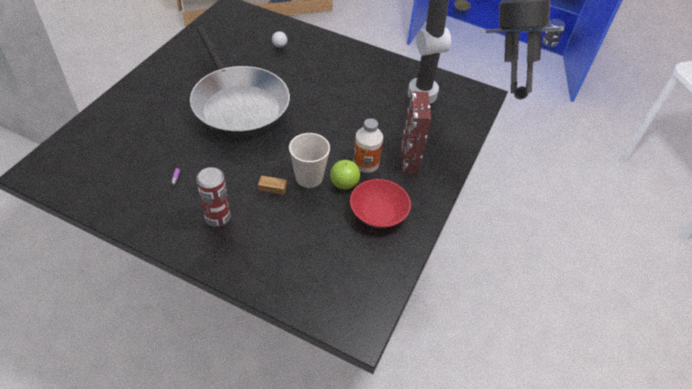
depth from camera for the cup @ (x=309, y=152)
Answer in feet. Number only.

4

Please tell me the depth of the bottle @ (x=368, y=147) as seen from the camera. Answer in feet. Number only.

4

depth of the box @ (x=415, y=132)
Answer in feet. Number only.

4

Is point (x=442, y=242) or is point (x=279, y=45) the farther one from the camera?

point (x=442, y=242)

camera to point (x=371, y=131) distance pls
Answer in feet. Number only.

4

Quick one: depth of the pan @ (x=238, y=97) (feet)? Number only.

5

